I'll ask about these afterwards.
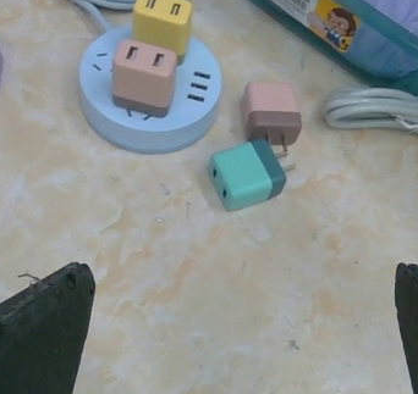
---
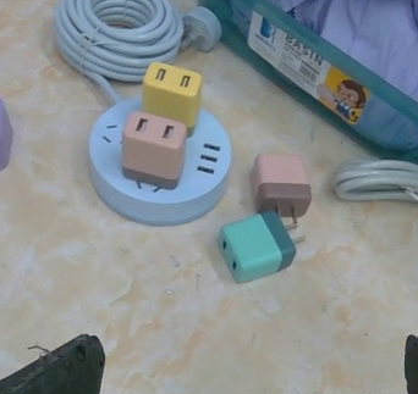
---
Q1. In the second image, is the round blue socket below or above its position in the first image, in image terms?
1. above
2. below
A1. 2

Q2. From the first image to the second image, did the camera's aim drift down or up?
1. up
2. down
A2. 1

